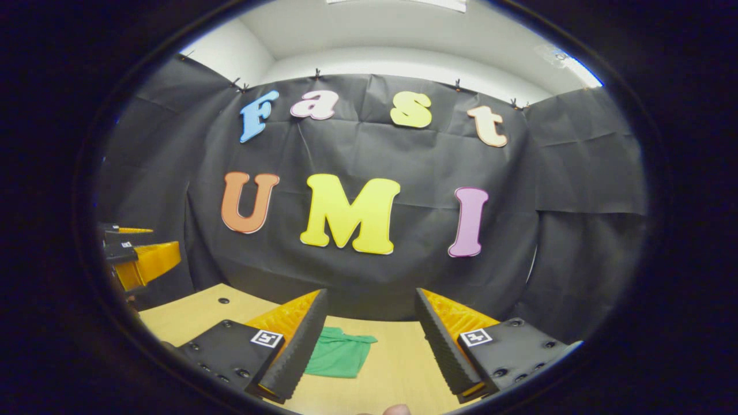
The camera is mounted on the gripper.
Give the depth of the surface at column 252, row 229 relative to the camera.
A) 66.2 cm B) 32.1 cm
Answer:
A)
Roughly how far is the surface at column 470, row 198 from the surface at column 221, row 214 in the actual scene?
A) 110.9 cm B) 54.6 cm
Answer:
A)
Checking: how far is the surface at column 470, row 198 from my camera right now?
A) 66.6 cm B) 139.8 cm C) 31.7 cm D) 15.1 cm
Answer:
A)
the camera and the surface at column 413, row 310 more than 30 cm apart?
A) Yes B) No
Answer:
A)
